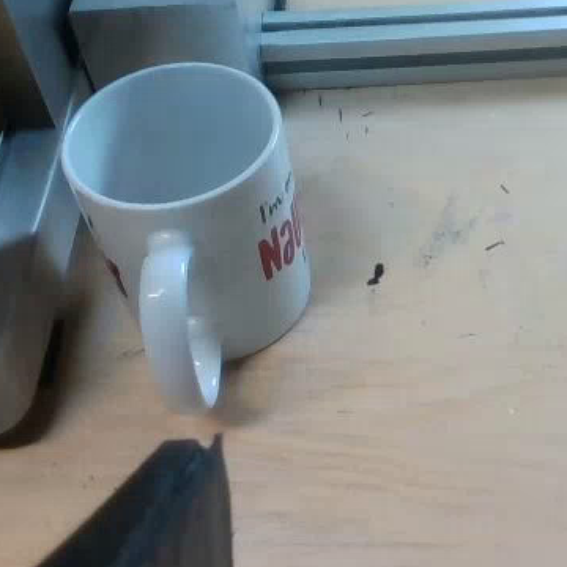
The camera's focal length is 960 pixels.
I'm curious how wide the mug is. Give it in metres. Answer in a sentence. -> In reality, the mug is 0.078 m wide.
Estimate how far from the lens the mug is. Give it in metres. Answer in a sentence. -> The image puts the mug at a depth of 0.414 m.
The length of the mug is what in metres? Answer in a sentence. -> End to end, the mug spans about 0.123 m.
